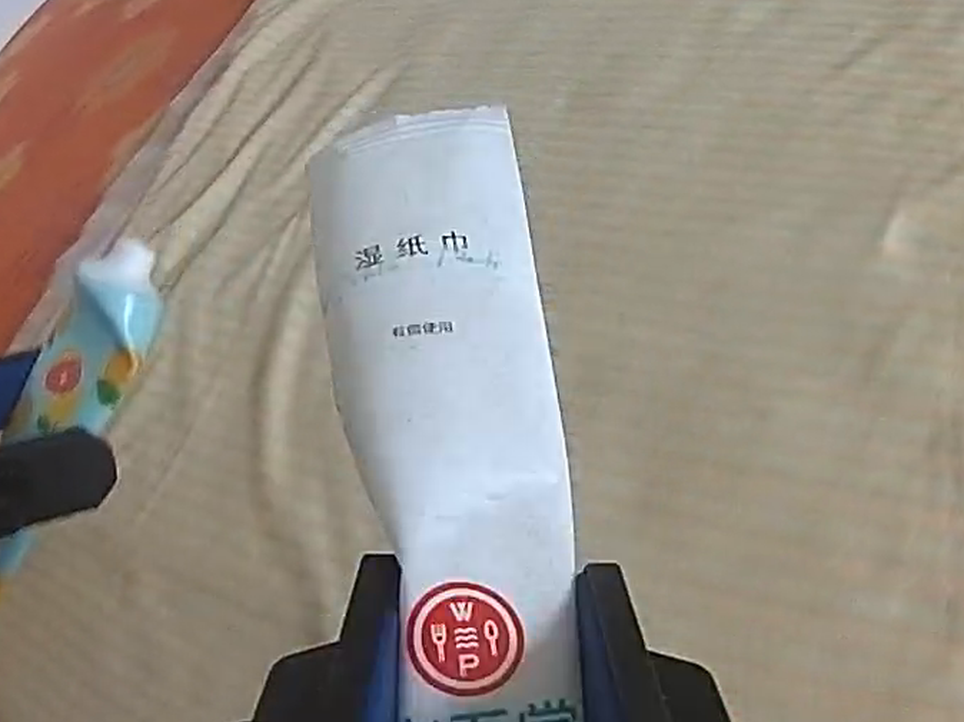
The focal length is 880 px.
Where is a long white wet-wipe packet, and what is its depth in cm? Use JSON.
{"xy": [415, 206], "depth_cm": 15.0}
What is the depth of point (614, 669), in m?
0.093
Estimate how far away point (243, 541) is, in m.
0.301
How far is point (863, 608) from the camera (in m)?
0.213
